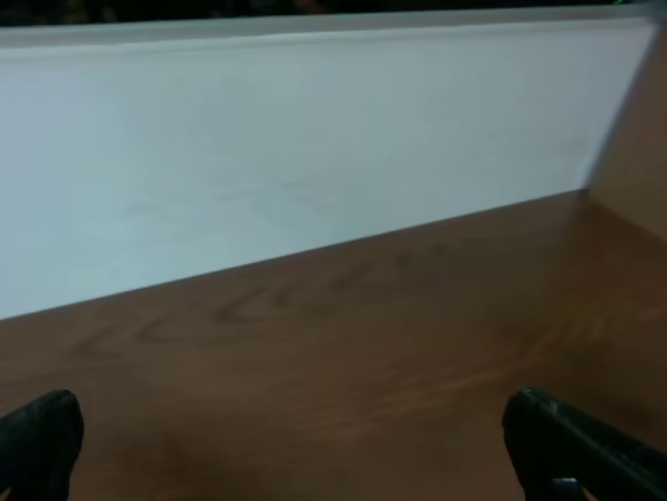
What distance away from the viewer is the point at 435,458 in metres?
0.528

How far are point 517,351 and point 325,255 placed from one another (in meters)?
0.342

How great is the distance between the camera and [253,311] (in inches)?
27.15

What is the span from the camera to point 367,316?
27.67 inches

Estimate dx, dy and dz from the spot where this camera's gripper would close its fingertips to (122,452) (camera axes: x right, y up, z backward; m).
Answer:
(-0.230, -0.196, -0.396)

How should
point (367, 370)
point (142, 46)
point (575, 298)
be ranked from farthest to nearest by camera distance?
point (575, 298)
point (367, 370)
point (142, 46)

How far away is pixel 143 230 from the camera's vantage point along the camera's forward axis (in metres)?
0.646

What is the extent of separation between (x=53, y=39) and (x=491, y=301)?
27.99 inches

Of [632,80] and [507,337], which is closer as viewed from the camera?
[507,337]

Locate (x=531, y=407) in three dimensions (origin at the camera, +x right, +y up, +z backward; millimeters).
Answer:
(38, -30, -90)

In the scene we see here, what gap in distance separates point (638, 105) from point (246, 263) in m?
0.835

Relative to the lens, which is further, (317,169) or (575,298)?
(575,298)

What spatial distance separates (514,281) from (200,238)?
1.763 ft

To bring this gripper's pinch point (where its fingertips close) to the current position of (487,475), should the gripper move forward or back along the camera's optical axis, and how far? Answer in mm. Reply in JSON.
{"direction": "forward", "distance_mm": 425}

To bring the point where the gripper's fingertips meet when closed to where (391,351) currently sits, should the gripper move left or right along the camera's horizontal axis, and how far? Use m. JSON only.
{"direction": "right", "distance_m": 0.090}

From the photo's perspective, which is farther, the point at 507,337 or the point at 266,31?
the point at 507,337

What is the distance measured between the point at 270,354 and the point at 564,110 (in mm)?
734

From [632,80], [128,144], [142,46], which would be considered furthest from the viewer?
[632,80]

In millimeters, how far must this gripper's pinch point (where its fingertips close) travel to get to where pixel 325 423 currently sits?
488

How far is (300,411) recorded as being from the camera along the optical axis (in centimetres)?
55.8

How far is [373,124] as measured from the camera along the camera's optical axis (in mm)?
724

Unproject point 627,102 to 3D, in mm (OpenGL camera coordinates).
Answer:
(593, 300, -960)

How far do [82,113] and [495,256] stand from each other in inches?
27.99

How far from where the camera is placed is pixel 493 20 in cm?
73.1

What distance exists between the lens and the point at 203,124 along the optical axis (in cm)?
59.8

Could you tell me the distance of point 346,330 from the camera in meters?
0.677

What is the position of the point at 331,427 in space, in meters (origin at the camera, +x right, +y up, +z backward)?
(-0.004, -0.214, -0.545)
